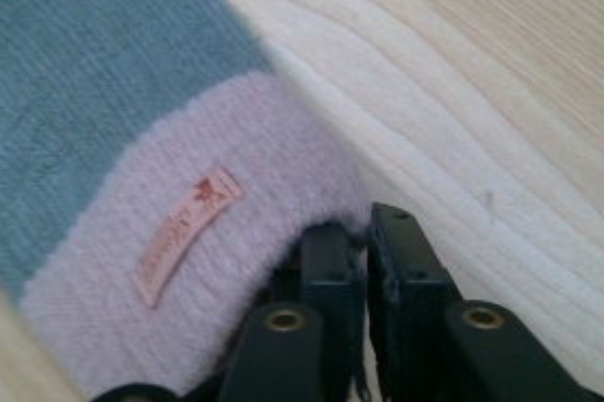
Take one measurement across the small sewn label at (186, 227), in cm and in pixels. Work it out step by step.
True size ≈ 2.9 cm
Opposite edges: (139, 290), (227, 174)
Apparent size = √((227 - 139)² + (290 - 174)²) = 146 px
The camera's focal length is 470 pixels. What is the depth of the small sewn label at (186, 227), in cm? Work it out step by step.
Depth = focal length · true size / apparent size = 470 · 2.9 / 146 = 9.3 cm
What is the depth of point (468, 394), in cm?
6.0
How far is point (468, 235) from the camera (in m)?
0.142
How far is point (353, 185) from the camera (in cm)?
10.3
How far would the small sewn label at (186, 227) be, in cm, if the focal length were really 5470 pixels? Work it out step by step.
Depth = focal length · true size / apparent size = 5470 · 2.9 / 146 = 108.7 cm
